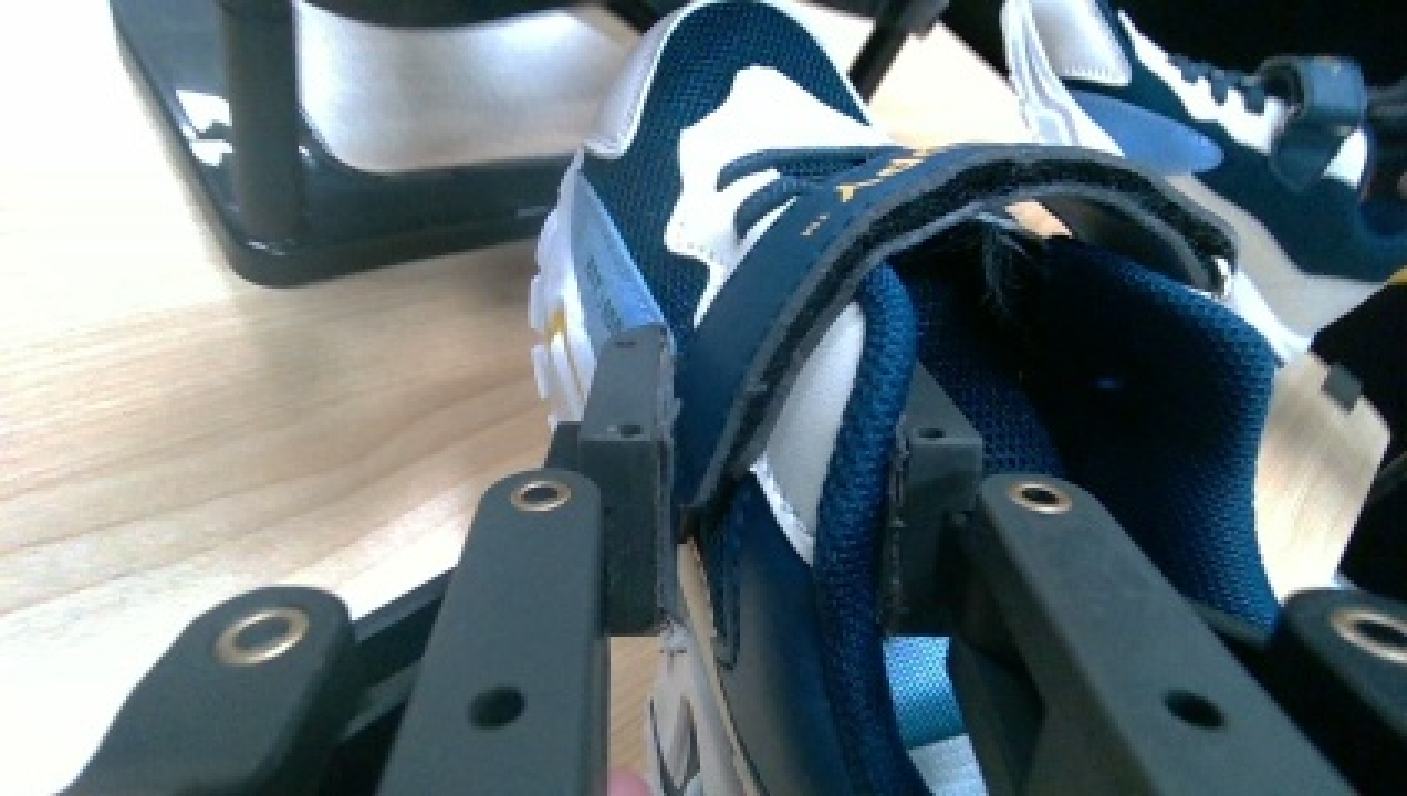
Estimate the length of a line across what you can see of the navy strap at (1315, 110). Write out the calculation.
Physical size: about 4.7 cm
Edge pixels: (1308, 56), (1324, 168)
Size in pixels = sqrt((1324 - 1308)^2 + (168 - 56)^2) = 113 px
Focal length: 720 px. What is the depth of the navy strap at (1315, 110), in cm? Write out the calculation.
Distance from the camera = focal length * physical size / size in pixels = 720 * 4.7 / 113 = 29.9 cm
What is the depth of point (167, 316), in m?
0.185
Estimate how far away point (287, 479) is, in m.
0.173
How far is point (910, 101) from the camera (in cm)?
45.7
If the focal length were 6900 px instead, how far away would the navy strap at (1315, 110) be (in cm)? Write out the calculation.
Distance from the camera = focal length * physical size / size in pixels = 6900 * 4.7 / 113 = 287.0 cm
